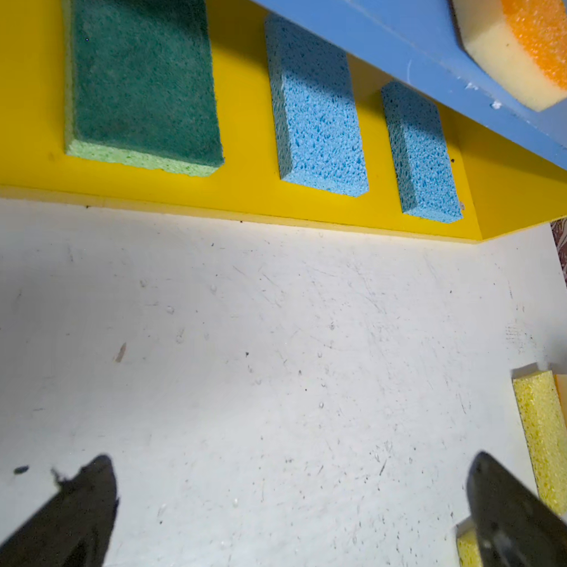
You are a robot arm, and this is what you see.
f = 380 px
Prompt: Would shifting the blue sponge at pixel <316, 121> to the left, in the camera's view, reduce its clearance from the green sponge at pixel <141, 110>?
Response: Yes

Prompt: Towing the blue sponge at pixel <316, 121> and the green sponge at pixel <141, 110> away from the lens together, is the blue sponge at pixel <316, 121> the trailing one?
Response: No

Prompt: To give the green sponge at pixel <141, 110> more sideways clearance from the blue sponge at pixel <316, 121>, which way should the green sponge at pixel <141, 110> be slid in the image, right or left?
Response: Left

Prompt: Flicking between left and right images of a stereo camera here, which would appear to jump less: the green sponge at pixel <141, 110> or the blue sponge at pixel <316, 121>?
Response: The blue sponge

